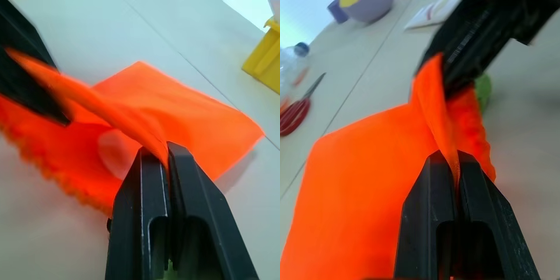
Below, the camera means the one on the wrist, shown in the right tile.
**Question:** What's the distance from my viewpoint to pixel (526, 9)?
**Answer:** Roughly 10.3 cm from the viewpoint.

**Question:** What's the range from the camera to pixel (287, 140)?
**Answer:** 35.5 cm or so.

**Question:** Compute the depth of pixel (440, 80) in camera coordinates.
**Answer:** About 10.5 cm.

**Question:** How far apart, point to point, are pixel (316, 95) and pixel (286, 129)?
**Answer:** Just about 8.2 cm.

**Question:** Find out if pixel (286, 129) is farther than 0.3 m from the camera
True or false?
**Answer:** True.

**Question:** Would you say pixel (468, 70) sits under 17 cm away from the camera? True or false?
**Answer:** True.

